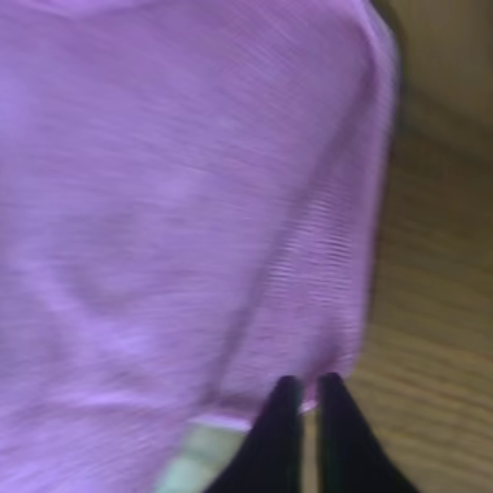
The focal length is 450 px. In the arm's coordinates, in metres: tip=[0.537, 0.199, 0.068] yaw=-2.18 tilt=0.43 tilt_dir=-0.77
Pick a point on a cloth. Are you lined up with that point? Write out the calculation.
Cloth: pixel (126, 144)
Going straight down, the gripper lands at: (290, 336)
Error right in the picture ≈ -0.060 m
Error up in the picture ≈ 0.070 m
Picture right, in the arm's axes = (cos(yaw), sin(yaw)) = (cos(-2.18), sin(-2.18)) = (-0.572, -0.820)
Picture up, in the arm's axes = (-sin(yaw), cos(yaw)) = (0.820, -0.572)
Move = error right * picture right + error up * picture up = -0.060 * (-0.572, -0.820) + 0.070 * (0.820, -0.572) = (0.092, 0.009) m
New position = tip + move = (0.537, 0.199) + (0.092, 0.009) = (0.629, 0.208) m
Length of the move = sqrt(0.092^2 + 0.009^2) = 0.092 m
Lined up (within 0.02 m)? 0.092 >= 0.02, so no
